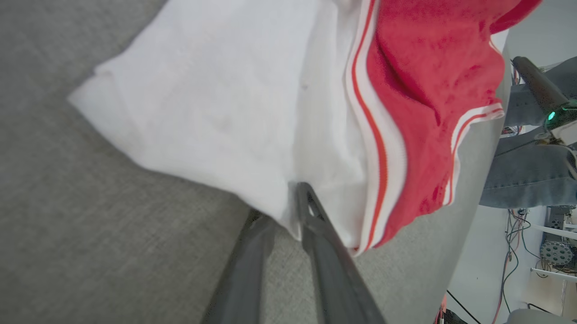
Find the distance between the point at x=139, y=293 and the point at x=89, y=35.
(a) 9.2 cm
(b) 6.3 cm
a
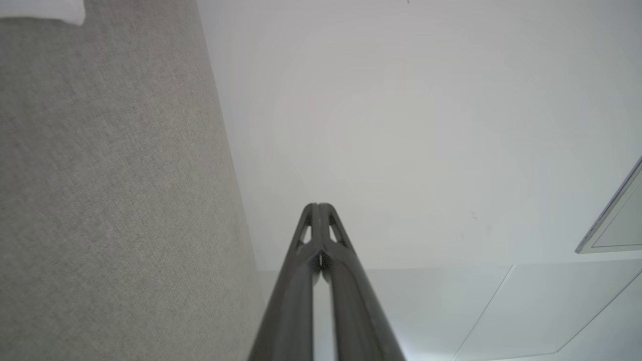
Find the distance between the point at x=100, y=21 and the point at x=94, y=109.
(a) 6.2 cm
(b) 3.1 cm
a
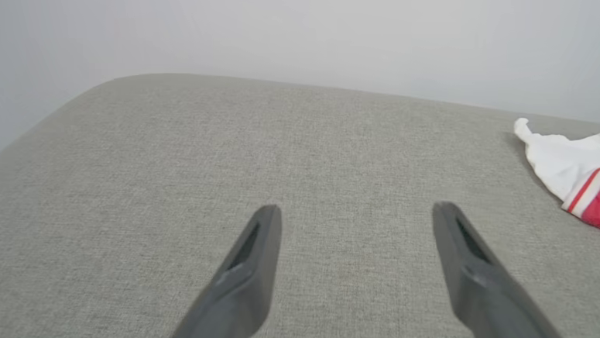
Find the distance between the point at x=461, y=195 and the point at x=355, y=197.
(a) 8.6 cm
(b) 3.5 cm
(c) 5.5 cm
a
